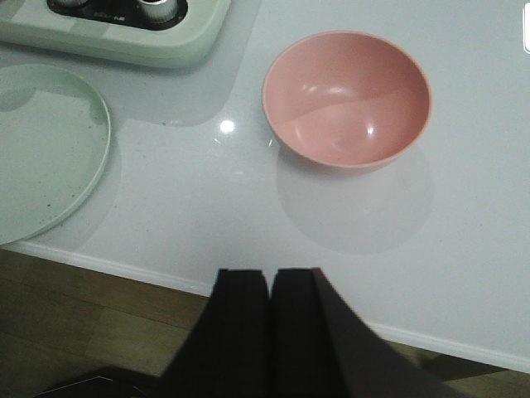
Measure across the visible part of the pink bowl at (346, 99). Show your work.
Physical span ≈ 13.5 cm
Edge pixels: (264, 87), (429, 111)
Apparent span = sqrt((429 - 264)^2 + (111 - 87)^2) = 167 px
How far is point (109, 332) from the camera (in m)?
1.069
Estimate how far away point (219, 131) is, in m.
0.389
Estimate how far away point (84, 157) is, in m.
0.373
